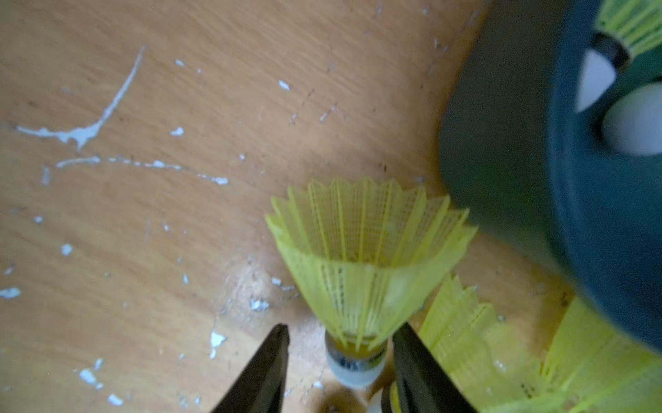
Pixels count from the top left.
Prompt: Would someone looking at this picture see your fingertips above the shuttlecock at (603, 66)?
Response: No.

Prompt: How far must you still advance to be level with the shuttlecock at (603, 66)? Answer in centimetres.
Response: 4.4 cm.

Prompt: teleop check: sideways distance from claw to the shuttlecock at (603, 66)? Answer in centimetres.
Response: Right by 10.8 cm.

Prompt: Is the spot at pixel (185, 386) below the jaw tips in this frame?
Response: Yes.

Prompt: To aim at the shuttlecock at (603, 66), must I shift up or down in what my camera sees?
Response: Up.

